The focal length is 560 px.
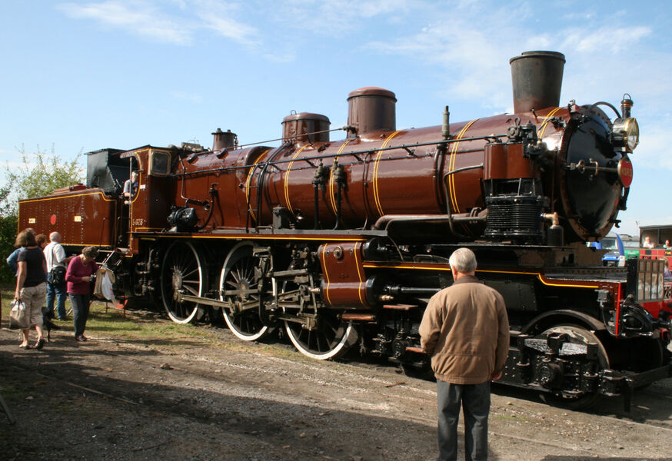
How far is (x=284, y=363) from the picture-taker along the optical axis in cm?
739

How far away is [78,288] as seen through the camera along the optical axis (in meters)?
8.40

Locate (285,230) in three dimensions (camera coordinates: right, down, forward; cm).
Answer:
(-72, -1, 804)

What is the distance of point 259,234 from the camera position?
8.30m

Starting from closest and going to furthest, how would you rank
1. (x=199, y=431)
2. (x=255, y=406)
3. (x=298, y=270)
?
(x=199, y=431) < (x=255, y=406) < (x=298, y=270)

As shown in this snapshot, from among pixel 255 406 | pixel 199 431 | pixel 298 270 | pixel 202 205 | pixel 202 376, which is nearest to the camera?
pixel 199 431

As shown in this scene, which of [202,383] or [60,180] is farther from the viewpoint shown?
[60,180]

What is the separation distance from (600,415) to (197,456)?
3957 mm

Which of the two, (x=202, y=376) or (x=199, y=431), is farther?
(x=202, y=376)

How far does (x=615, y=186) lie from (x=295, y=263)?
14.0 ft

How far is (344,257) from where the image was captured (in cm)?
711

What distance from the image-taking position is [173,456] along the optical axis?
13.1ft

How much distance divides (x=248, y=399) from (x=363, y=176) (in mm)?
3345

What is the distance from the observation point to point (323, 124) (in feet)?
31.8

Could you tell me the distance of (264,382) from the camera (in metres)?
6.30

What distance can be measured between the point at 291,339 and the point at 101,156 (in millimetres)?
7514

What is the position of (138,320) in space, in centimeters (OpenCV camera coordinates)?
(-380, 172, 1085)

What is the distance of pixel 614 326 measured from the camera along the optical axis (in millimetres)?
5309

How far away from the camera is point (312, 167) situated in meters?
8.22

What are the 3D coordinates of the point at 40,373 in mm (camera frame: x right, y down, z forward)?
(-3255, 1579, 6219)

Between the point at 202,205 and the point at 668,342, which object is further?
the point at 202,205

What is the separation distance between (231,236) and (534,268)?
4.85 meters

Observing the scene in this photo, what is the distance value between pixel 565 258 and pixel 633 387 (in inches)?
62.2
